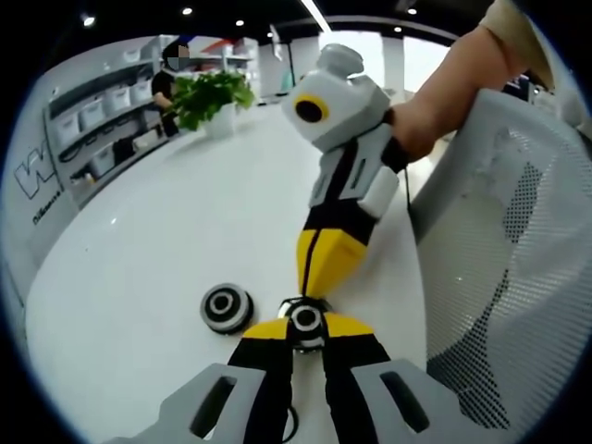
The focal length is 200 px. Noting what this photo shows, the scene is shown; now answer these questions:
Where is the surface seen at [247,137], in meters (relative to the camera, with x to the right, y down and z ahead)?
(-0.184, -0.298, 0.584)

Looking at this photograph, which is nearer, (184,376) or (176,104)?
(184,376)

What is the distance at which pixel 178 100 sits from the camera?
0.51m

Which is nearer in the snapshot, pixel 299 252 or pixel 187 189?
pixel 299 252

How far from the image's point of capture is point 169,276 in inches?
7.09

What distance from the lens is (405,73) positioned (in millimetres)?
3168

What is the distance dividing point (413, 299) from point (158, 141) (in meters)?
2.58

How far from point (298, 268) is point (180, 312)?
123mm

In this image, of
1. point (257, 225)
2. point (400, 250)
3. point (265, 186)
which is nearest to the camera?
point (400, 250)

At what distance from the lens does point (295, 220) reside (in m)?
0.23

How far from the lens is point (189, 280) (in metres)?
0.17

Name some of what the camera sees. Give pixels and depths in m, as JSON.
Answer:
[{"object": "small metal wheel", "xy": [305, 319], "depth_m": 0.121}]

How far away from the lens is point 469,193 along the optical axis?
0.17m

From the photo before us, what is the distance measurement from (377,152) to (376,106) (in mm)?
38

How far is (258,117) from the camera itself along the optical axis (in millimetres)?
910

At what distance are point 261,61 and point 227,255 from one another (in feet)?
16.79

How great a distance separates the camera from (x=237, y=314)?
130 millimetres

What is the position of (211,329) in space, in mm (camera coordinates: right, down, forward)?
(-73, 82, 129)
